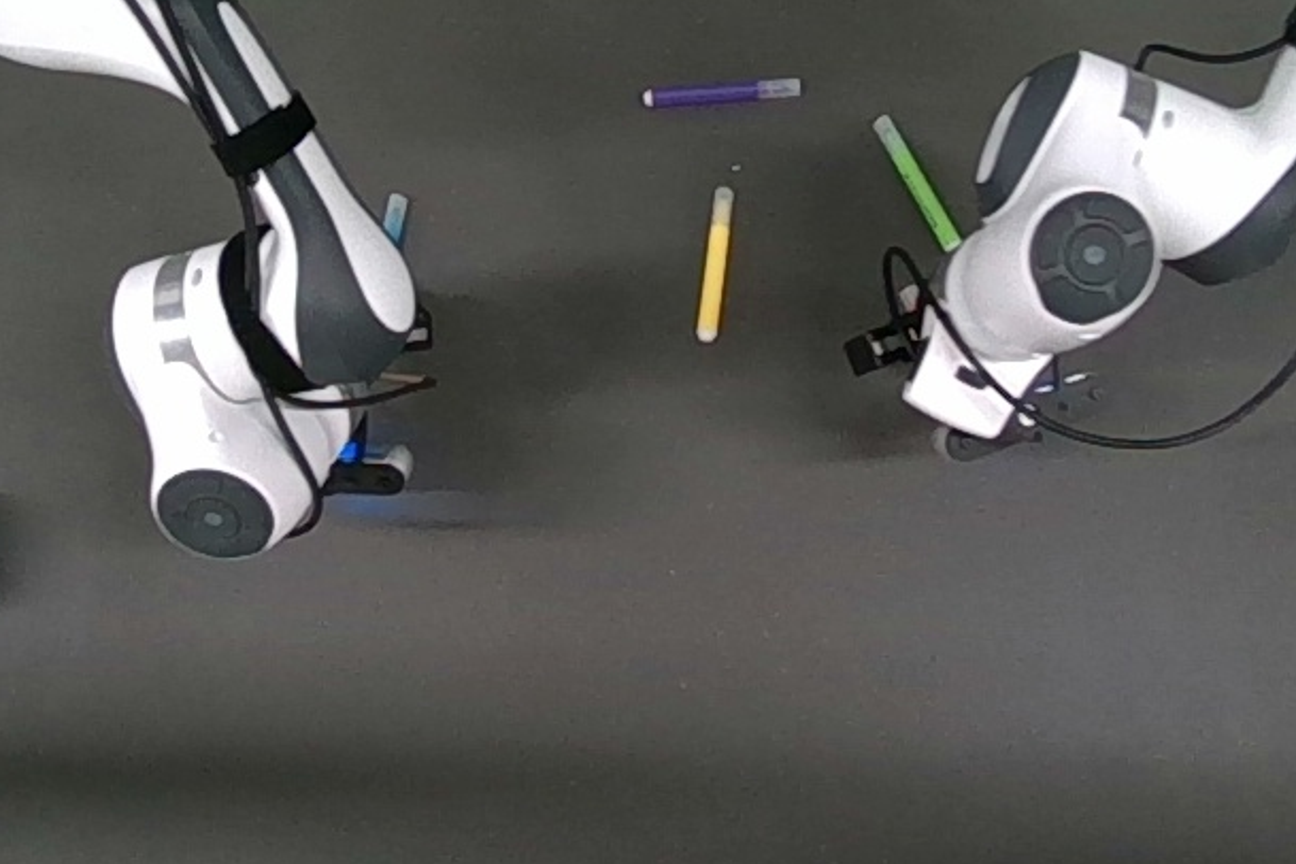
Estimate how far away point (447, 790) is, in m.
0.99
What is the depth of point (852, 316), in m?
1.11
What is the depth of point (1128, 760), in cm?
98.0
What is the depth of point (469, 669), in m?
1.02
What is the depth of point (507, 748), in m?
1.00
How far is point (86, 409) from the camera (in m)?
1.10
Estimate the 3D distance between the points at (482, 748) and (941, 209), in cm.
55.1
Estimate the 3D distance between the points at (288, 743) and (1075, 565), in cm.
59.3
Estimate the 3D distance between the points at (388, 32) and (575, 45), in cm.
16.6
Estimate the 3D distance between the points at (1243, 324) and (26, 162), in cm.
101.0
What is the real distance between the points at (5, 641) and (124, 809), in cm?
15.7
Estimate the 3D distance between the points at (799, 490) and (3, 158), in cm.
72.9
